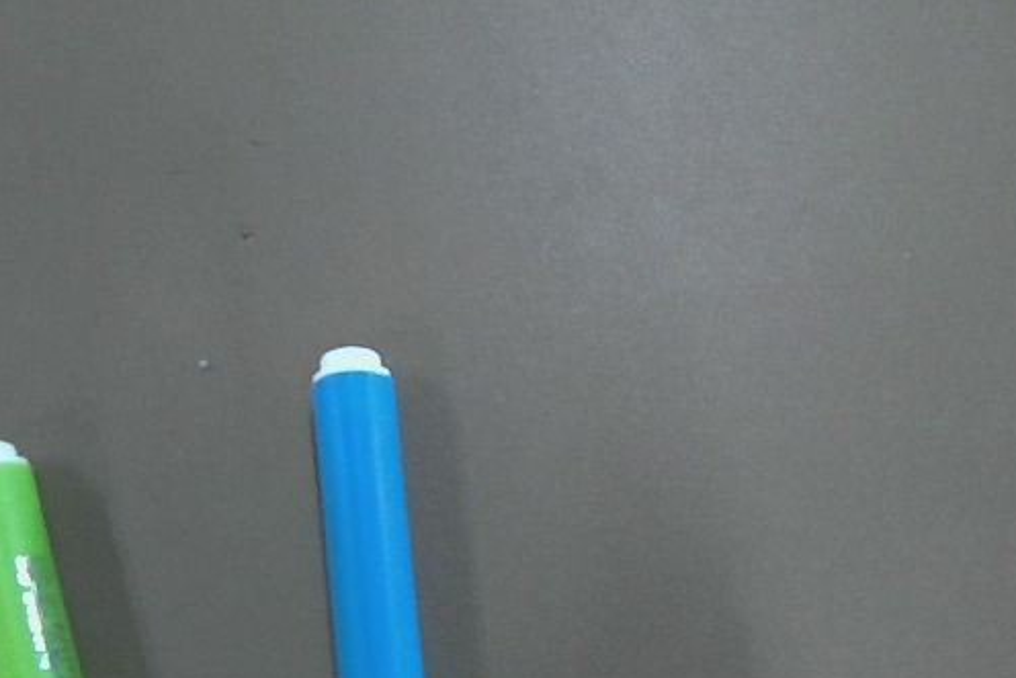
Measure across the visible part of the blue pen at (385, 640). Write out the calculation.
Actual span: about 1.5 cm
Edges: (335, 646), (418, 637)
Apparent span = sqrt((418 - 335)^2 + (646 - 637)^2) = 83 px
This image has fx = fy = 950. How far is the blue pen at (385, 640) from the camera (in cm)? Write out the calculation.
Distance = focal length * actual span / apparent span = 950 * 1.5 / 83 = 17.2 cm
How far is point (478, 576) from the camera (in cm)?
18.2
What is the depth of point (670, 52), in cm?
20.5
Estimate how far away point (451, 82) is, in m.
0.204
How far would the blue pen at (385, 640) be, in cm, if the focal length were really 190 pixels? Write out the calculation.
Distance = focal length * actual span / apparent span = 190 * 1.5 / 83 = 3.4 cm
